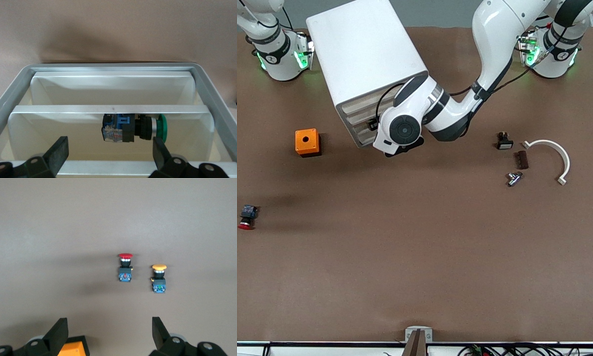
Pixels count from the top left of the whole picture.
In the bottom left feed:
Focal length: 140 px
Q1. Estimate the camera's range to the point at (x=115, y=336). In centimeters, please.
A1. About 46.9 cm.

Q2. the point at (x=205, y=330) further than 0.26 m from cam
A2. Yep.

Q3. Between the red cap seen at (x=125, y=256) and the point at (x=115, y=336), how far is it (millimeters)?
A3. About 270 mm.

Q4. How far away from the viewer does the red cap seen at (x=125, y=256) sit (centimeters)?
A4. About 38.8 cm.

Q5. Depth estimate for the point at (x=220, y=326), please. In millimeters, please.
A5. About 439 mm.

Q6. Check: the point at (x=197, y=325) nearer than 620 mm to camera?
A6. Yep.

